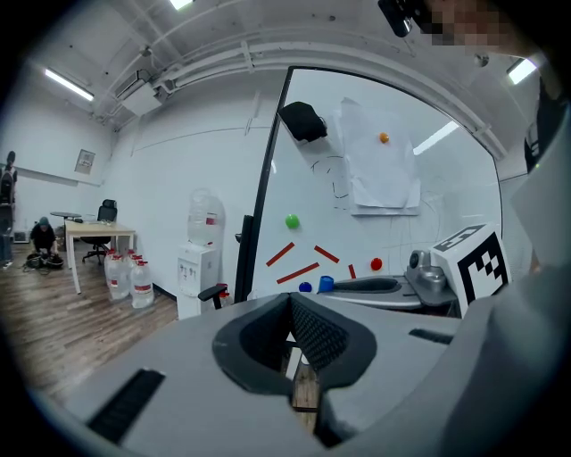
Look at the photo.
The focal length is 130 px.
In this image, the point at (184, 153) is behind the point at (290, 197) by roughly 101.0cm.
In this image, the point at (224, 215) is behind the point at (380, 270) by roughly 94.1cm.
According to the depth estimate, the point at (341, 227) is 29.1cm from the camera.
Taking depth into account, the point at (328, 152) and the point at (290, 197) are 14.9cm apart.
